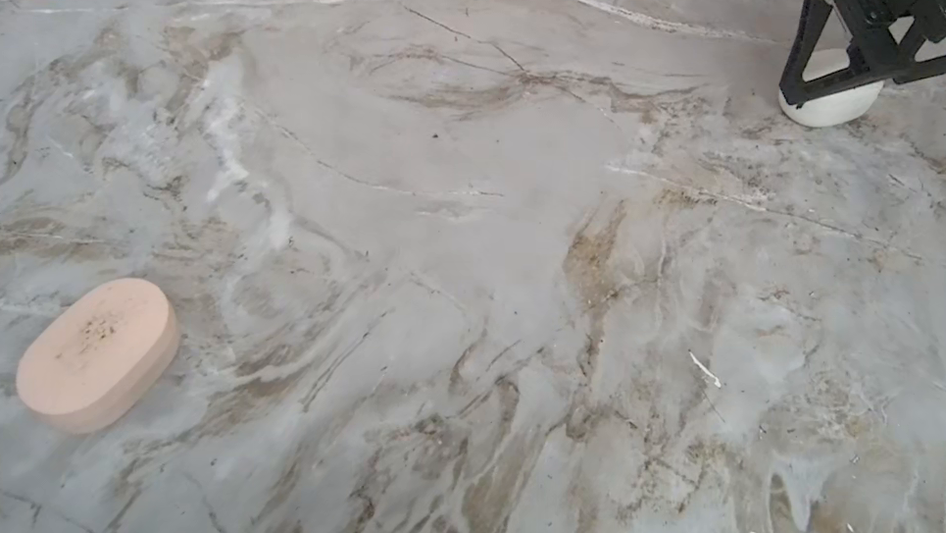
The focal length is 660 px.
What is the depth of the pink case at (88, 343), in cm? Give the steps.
Real size: about 4.5 cm
Edges: (59, 314), (141, 396)
Size in the image = sqrt((141 - 59)^2 + (396 - 314)^2) = 116 px
Depth = focal length * real size / size in the image = 660 * 4.5 / 116 = 25.6 cm
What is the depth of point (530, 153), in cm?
36.9
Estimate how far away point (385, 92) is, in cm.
39.0
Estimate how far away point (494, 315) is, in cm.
30.6
